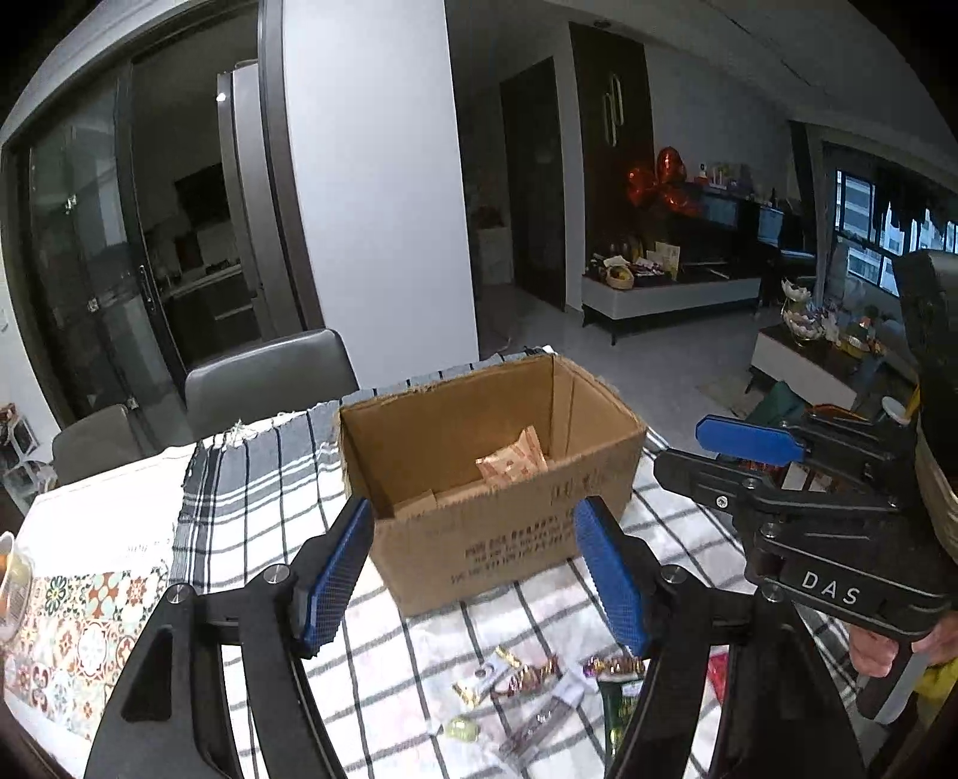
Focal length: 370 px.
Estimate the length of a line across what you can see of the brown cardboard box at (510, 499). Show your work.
True size ~ 20.2 cm
Edge pixels: (472, 373), (533, 573)
Size in the image = sqrt((533 - 472)**2 + (573 - 373)**2) = 209 px
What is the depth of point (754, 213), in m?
2.387
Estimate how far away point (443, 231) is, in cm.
126.0
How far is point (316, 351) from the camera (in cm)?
65.0
